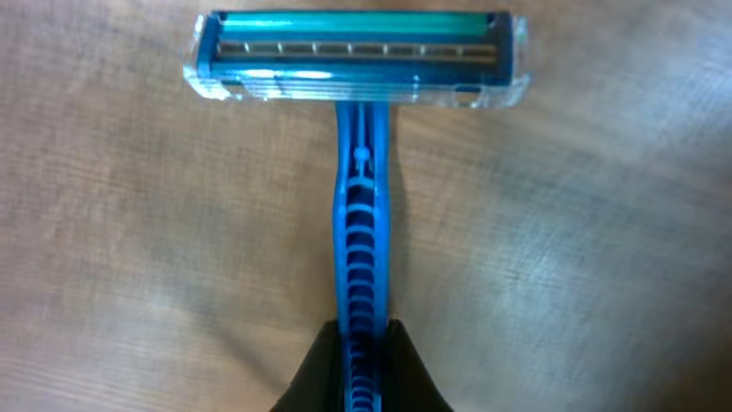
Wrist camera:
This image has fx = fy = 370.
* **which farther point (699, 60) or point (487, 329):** point (487, 329)
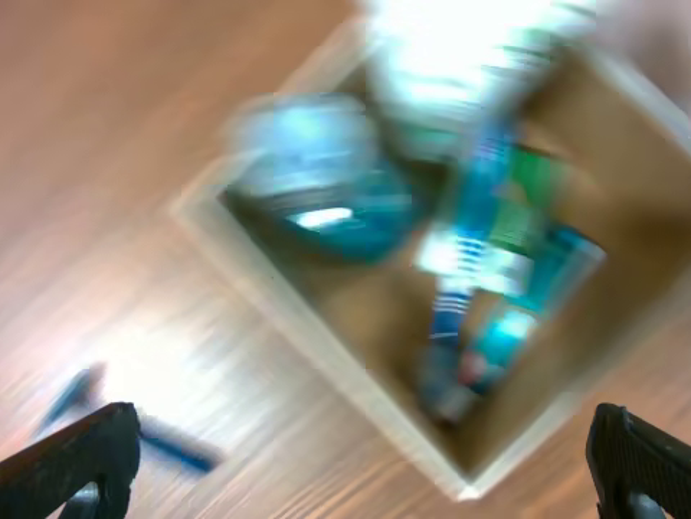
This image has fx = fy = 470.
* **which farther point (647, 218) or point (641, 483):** point (647, 218)
